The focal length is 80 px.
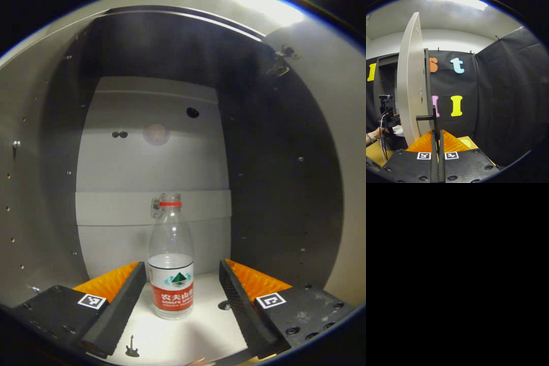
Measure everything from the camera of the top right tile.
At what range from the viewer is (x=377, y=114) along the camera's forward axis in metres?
0.30

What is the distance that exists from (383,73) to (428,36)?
117.6 centimetres

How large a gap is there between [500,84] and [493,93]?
0.14 m

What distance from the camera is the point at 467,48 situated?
4.053ft

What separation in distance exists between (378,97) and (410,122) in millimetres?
504

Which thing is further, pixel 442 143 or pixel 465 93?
pixel 465 93

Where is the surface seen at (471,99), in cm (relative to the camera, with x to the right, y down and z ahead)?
(19.0, 11.6, 108.9)

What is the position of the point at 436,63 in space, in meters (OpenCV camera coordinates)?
(-0.256, -0.419, 0.991)

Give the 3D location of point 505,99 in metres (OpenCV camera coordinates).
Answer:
(0.508, 0.083, 0.743)

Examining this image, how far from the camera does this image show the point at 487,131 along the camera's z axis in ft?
2.94

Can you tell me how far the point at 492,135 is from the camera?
31.56 inches

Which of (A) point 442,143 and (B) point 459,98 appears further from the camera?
(B) point 459,98

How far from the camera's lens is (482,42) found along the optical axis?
4.518 feet

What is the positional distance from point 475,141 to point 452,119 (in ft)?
1.99

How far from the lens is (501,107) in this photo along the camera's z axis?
0.78m

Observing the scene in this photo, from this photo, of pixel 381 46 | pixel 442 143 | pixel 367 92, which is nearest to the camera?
pixel 442 143

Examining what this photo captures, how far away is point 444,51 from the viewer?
1.05 m

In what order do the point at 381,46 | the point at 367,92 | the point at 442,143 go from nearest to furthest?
the point at 442,143 < the point at 367,92 < the point at 381,46

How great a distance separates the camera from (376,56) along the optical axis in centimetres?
74.5

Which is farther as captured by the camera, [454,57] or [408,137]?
[454,57]

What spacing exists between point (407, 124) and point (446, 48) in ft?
4.35

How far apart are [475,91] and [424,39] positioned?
1283mm

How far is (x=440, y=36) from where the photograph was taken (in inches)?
44.94
